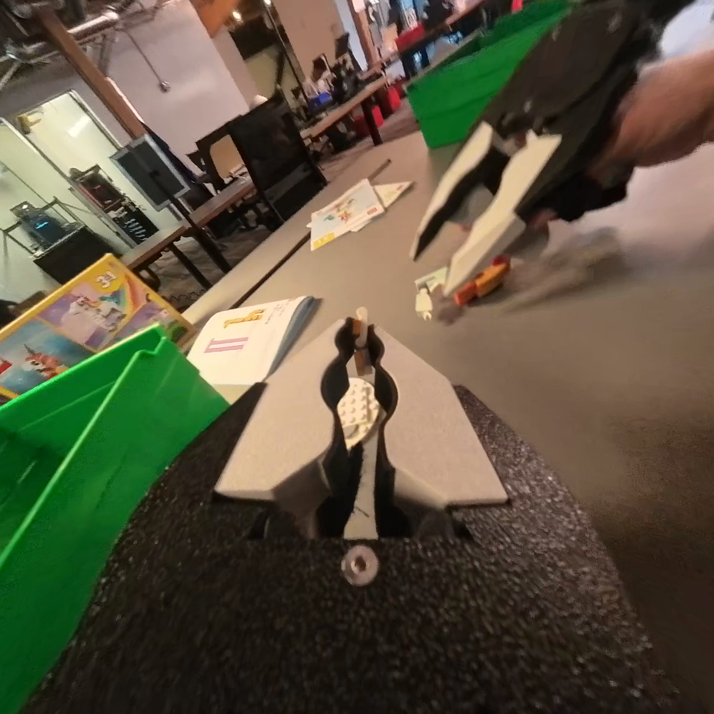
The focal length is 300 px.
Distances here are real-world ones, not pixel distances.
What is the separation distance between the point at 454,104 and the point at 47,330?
0.638m

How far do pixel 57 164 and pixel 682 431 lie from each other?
685.2cm

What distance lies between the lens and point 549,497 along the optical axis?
6.4 centimetres

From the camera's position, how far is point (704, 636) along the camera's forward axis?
0.314 ft

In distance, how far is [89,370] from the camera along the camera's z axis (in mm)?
250

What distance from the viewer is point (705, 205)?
0.204m

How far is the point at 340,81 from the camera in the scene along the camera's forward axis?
9.184ft

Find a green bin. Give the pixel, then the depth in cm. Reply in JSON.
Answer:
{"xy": [96, 425], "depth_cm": 16.1}

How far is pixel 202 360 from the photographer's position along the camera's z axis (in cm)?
37.4

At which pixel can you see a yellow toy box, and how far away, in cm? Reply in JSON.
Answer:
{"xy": [77, 320], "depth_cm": 36.5}

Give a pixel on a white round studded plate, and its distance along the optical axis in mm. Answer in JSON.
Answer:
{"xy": [357, 409], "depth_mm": 213}

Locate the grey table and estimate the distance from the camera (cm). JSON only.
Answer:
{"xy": [541, 386], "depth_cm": 17.2}

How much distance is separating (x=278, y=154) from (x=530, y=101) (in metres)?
2.166

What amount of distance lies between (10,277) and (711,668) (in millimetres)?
6530

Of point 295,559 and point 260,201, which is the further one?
point 260,201

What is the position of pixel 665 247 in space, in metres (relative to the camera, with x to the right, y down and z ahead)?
(0.202, -0.072, 0.197)

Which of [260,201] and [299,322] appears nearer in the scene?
[299,322]

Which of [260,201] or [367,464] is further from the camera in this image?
[260,201]

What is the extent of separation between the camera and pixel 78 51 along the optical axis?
10.928ft

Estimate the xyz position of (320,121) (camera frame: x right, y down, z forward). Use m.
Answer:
(-0.335, -2.179, 2.766)

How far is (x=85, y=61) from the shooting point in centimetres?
338.7
